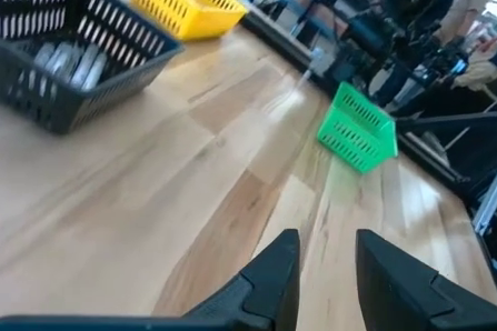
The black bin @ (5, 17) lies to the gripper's left.
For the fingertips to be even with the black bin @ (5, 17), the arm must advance 7 inches.
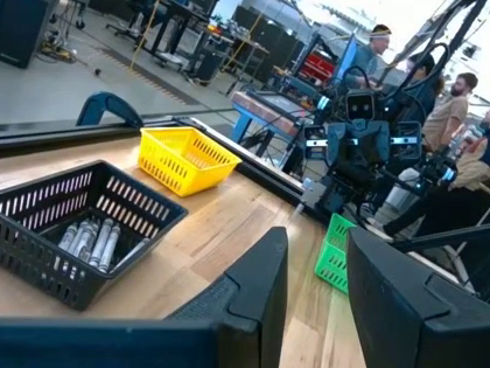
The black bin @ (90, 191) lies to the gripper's left.
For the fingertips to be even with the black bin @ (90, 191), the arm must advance 11 inches.
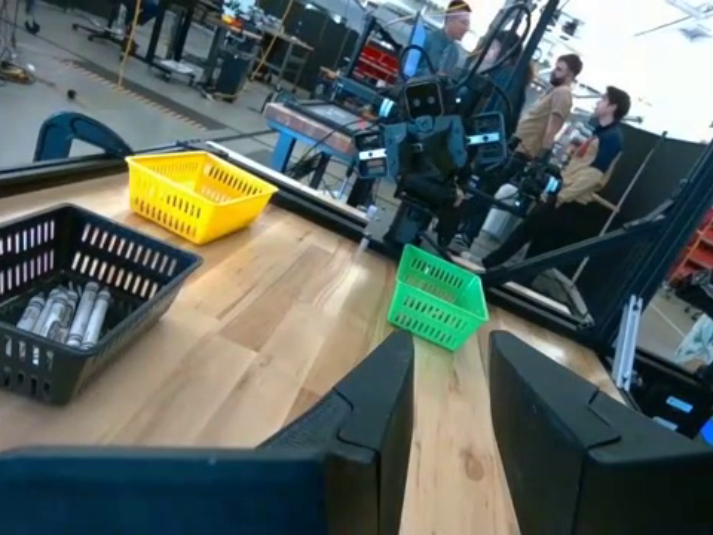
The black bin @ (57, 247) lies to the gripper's left.
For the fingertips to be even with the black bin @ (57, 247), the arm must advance 10 inches.
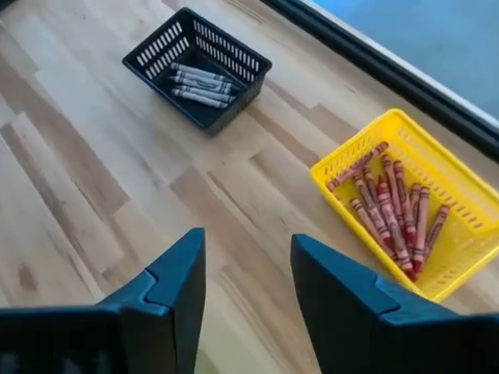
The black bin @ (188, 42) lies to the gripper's left.
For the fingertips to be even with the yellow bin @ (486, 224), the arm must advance 7 inches.
